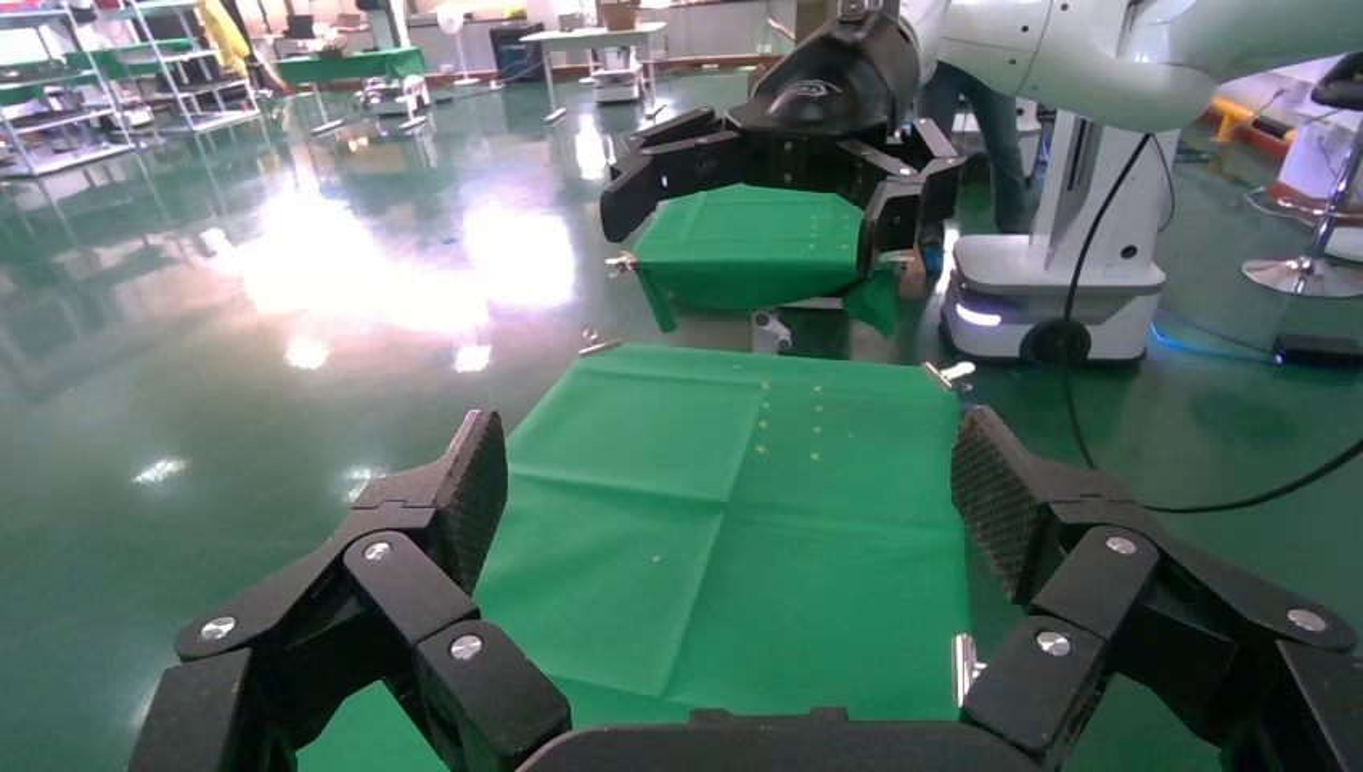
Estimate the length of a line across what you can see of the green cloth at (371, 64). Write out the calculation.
True size ~ 120.8 cm
Endpoints: (280, 73), (423, 60)
Apparent size = sqrt((423 - 280)**2 + (73 - 60)**2) = 144 px
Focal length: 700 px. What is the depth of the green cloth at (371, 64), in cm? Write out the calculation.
Distance from the camera = focal length * true size / apparent size = 700 * 120.8 / 144 = 587.2 cm
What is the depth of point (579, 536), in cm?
81.0
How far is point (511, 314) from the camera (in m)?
2.834
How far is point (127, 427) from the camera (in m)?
2.225
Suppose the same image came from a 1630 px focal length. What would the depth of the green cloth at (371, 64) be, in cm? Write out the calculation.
Distance from the camera = focal length * true size / apparent size = 1630 * 120.8 / 144 = 1367.4 cm
